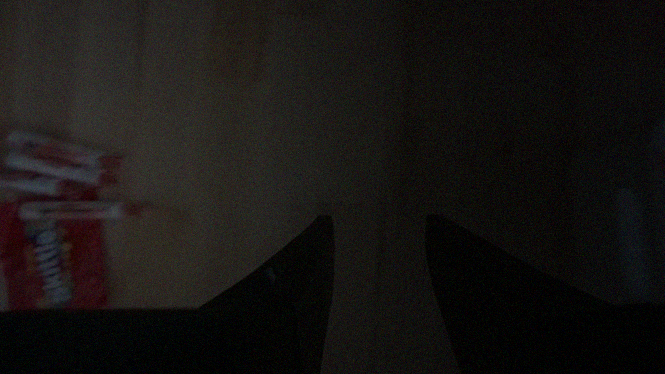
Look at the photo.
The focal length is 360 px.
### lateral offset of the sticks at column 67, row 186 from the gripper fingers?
Left 206 millimeters

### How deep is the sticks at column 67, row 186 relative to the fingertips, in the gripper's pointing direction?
129 millimeters

